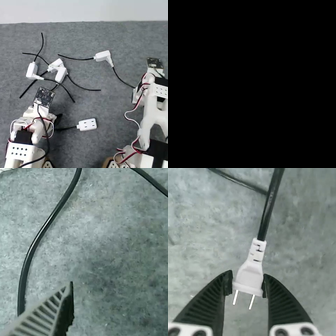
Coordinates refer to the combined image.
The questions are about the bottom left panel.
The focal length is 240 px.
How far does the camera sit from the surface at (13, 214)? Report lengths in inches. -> Around 8 inches
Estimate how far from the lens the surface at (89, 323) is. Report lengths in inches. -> Around 6 inches
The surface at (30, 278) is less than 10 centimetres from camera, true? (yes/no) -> No
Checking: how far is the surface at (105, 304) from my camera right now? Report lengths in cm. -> Around 16 centimetres
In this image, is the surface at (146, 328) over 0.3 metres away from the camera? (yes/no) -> No
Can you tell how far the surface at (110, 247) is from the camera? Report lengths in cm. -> Around 17 centimetres
